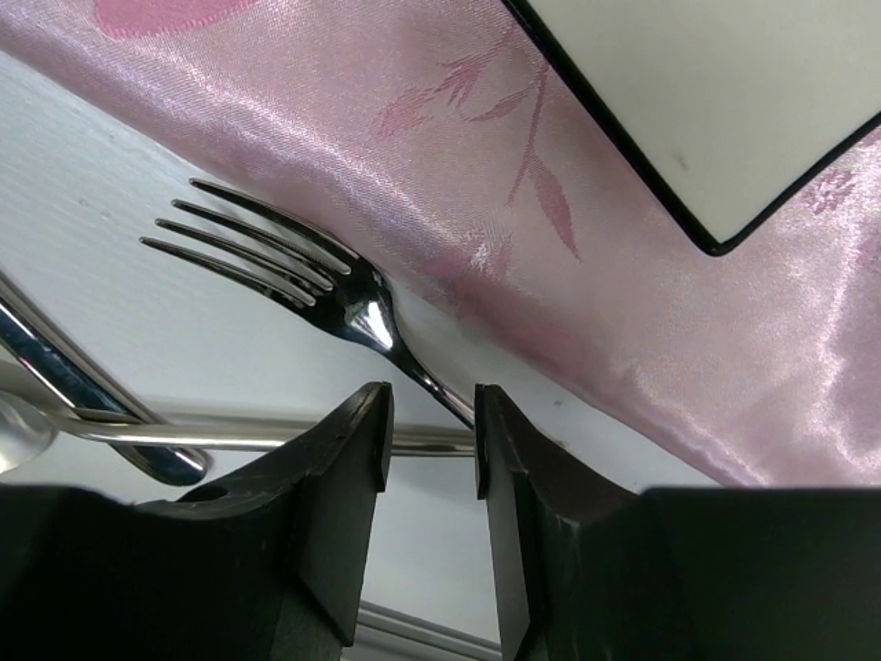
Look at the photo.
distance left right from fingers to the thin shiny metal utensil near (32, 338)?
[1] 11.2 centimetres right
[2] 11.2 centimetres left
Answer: [2]
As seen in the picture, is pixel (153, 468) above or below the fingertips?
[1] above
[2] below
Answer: [2]
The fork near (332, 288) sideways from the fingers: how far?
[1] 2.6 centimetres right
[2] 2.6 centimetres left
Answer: [2]
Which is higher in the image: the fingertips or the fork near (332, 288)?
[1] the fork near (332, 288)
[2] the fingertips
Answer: [1]
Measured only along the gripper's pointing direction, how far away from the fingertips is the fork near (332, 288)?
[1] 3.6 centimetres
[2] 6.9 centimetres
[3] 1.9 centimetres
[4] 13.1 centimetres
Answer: [3]
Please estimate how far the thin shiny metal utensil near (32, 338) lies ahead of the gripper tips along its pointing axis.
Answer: 1.1 centimetres
